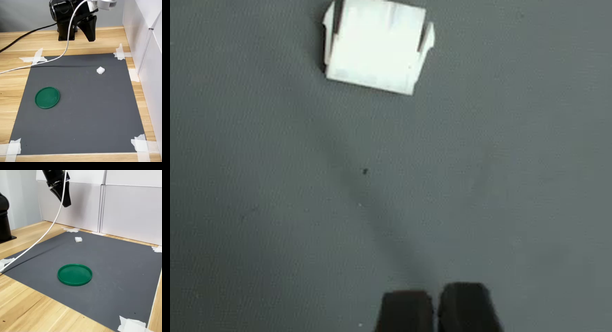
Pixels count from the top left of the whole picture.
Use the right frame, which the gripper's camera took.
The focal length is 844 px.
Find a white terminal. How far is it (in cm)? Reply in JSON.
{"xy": [378, 44], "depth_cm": 23.3}
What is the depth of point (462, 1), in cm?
24.5
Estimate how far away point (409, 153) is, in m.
0.248
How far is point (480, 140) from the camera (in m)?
0.250
